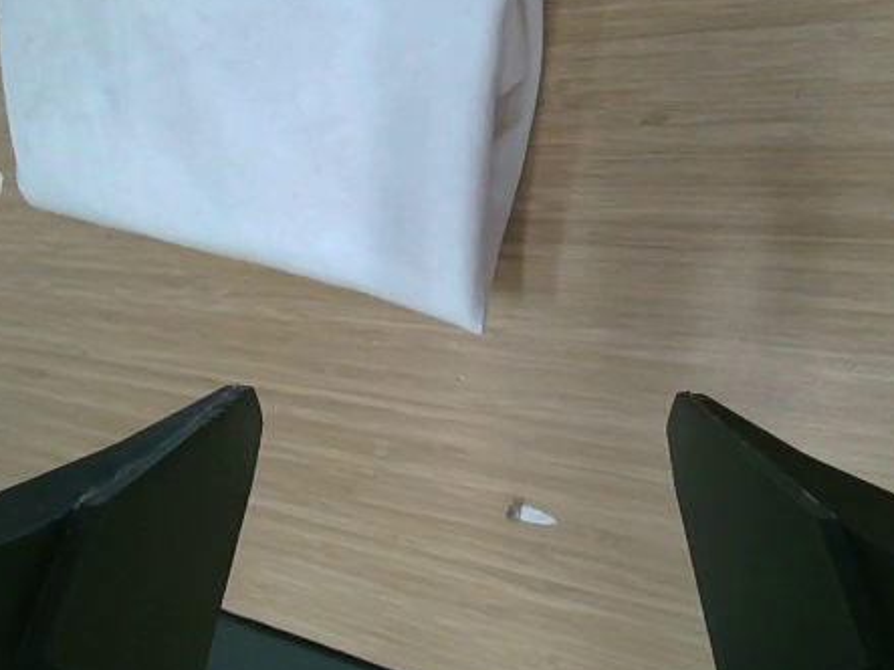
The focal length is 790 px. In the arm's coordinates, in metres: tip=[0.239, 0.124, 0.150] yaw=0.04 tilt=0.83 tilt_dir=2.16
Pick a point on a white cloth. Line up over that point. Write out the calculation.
White cloth: pixel (271, 27)
Where the gripper would land: (666, 293)
Offset right in the picture: about -0.136 m
Offset up in the picture: about 0.089 m
Picture right, in the arm's axes = (cos(yaw), sin(yaw)) = (cos(0.04), sin(0.04)) = (0.999, 0.040)
Picture up, in the arm's axes = (-sin(yaw), cos(yaw)) = (-0.040, 0.999)
Move = offset right * picture right + offset up * picture up = -0.136 * (0.999, 0.040) + 0.089 * (-0.040, 0.999) = (-0.139, 0.083) m
Goal = tip + move = (0.239, 0.124) + (-0.139, 0.083) = (0.100, 0.207) m
Length of the move = sqrt((-0.139)^2 + 0.083^2) = 0.162 m
Lined up to begin with (within 0.02 m)? 0.162 >= 0.02, so no
